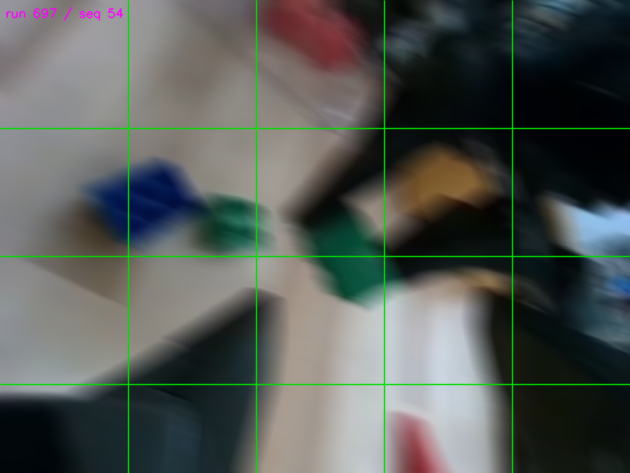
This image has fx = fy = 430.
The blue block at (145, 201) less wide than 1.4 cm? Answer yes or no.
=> no
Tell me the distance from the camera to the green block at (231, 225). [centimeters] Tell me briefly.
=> The camera is 25.6 cm from the green block at (231, 225).
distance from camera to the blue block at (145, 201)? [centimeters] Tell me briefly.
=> Somewhere near 21.4 cm.
